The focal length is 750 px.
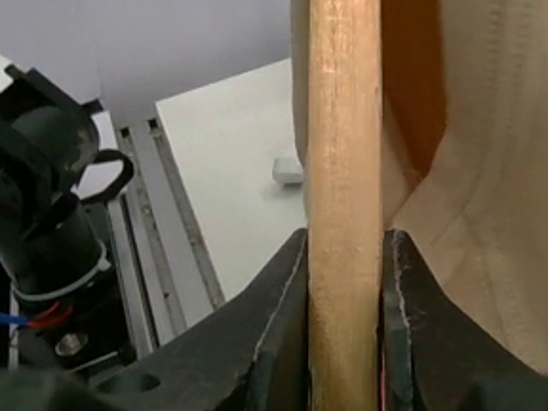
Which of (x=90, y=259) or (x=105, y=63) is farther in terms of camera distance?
(x=105, y=63)

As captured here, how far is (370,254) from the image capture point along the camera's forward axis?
11.3cm

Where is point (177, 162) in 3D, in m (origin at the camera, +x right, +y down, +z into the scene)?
(-0.084, -0.039, 0.690)

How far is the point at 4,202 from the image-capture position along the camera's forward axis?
1.584 feet

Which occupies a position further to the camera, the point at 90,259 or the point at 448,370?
the point at 90,259

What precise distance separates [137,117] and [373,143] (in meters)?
0.76

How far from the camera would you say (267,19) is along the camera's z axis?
83.6cm

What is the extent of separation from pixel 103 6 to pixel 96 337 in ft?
1.35

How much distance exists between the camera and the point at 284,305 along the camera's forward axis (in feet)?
0.34

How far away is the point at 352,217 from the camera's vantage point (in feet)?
0.37

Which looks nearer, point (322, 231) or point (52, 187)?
point (322, 231)

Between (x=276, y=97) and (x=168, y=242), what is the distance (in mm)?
222

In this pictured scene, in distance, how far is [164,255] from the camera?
58.5 cm

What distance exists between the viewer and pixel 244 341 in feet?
0.30

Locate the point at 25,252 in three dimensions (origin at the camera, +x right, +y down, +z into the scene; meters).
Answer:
(-0.159, 0.029, 0.514)

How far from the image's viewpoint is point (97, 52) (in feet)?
2.66
